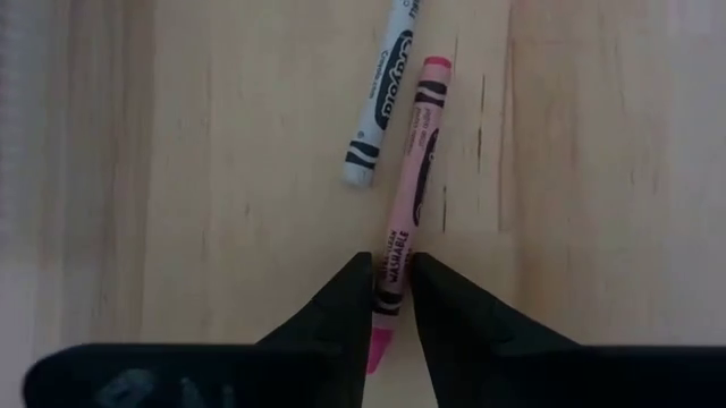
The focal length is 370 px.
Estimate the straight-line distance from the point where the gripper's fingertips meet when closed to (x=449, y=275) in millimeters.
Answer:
25

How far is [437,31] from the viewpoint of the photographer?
9.2cm

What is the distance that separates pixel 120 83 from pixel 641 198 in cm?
14.3

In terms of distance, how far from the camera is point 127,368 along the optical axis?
34 mm

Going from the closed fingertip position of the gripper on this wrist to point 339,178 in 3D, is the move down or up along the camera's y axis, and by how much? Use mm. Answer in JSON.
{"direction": "up", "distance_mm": 26}

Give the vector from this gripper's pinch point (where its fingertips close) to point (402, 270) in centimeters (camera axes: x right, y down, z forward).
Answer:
(-0.1, -0.4, -2.0)

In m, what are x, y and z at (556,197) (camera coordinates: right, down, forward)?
(0.048, -0.002, 0.093)

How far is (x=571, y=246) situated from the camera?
0.304 ft

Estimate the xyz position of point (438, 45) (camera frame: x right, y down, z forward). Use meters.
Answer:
(0.018, -0.041, 0.092)

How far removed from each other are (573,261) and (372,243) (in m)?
0.05

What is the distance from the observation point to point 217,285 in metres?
0.10

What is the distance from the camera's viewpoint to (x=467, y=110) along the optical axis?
92 mm

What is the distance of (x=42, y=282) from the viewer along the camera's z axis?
0.10m

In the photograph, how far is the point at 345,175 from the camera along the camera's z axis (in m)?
0.09

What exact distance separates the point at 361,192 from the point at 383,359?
1.70 inches

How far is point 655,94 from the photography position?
95 mm

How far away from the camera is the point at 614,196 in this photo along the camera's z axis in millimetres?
95

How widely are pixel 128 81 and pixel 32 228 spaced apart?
0.163 feet

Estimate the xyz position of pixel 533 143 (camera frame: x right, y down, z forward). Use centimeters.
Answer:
(4.3, -1.6, 9.3)

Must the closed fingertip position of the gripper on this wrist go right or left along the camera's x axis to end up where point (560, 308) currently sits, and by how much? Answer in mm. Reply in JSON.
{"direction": "right", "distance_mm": 40}

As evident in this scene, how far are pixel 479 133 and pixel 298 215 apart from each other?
0.05 metres
